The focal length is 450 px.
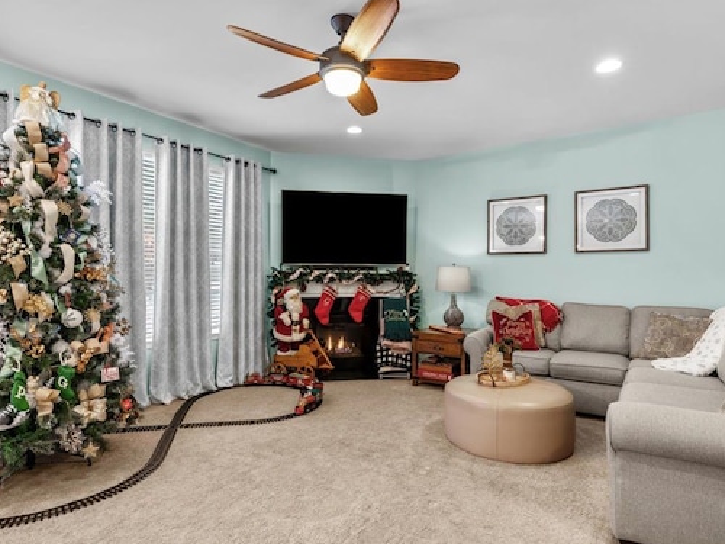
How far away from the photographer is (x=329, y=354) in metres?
4.86

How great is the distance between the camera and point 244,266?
4583 millimetres

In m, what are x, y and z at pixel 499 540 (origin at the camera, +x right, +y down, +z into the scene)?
(0.59, 1.15, 1.90)

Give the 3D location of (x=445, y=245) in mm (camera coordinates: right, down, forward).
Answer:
(968, -300, 5184)

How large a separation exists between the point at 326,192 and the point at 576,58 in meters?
2.89

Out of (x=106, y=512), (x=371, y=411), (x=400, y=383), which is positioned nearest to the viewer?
(x=106, y=512)

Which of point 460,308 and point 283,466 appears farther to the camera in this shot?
point 460,308

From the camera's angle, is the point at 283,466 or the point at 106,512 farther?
the point at 283,466

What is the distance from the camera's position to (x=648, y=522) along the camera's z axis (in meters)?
1.77

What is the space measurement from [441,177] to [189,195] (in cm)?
279

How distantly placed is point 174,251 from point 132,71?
151 cm

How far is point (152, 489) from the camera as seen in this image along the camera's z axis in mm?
2325

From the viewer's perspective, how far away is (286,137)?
4.51 metres

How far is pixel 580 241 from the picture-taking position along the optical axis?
14.4ft

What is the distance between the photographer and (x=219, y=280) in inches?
177

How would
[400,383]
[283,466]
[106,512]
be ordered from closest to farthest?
[106,512] → [283,466] → [400,383]

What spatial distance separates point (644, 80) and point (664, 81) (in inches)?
6.6

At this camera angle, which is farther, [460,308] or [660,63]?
[460,308]

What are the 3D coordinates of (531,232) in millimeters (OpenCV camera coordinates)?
(1759, -405, 4659)

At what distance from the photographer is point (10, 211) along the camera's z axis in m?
2.31

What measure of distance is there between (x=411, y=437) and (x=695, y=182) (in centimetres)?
328

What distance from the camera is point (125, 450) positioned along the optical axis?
2809mm

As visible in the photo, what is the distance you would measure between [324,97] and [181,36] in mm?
1175
